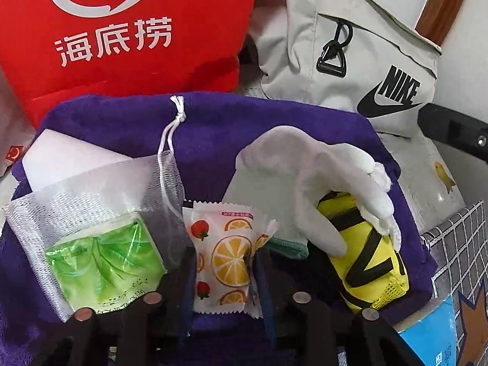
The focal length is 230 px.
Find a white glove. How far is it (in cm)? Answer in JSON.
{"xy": [309, 174], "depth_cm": 14.2}
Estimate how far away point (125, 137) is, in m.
0.186
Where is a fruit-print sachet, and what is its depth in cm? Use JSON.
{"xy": [226, 254], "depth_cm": 11.1}
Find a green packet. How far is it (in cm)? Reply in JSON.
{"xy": [105, 268], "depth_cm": 9.6}
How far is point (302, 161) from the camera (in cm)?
14.5
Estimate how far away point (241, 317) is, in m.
0.135
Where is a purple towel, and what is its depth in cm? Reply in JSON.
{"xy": [249, 130], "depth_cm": 21.0}
